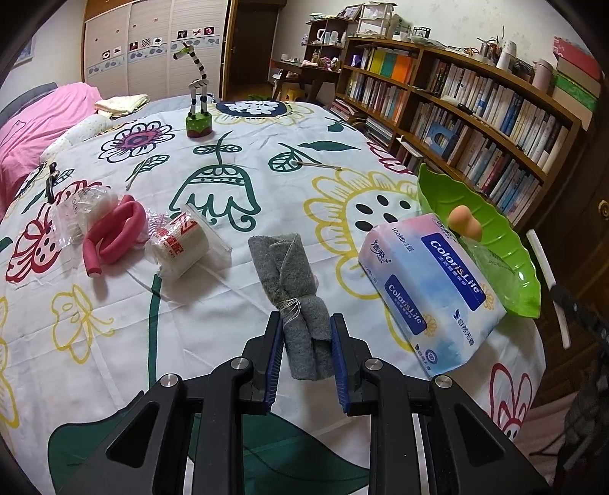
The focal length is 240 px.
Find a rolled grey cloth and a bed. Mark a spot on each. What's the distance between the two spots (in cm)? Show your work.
Rolled grey cloth: at (295, 293), depth ≈ 11.6 cm
Bed: at (266, 160), depth ≈ 28.8 cm
Difference across the image ≈ 15.4 cm
Depth difference = 28.8 − 11.6 = 17.2 cm
Total distance = √(difference across the image² + depth difference²) = √(15.4² + 17.2²) = 23.1 cm
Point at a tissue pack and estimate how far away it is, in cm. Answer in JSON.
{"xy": [430, 289], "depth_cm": 14.4}
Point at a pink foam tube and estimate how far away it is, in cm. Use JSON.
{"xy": [113, 236], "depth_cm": 15.9}
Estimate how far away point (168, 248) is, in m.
0.143
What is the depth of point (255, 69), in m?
3.445
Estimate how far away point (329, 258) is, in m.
0.207
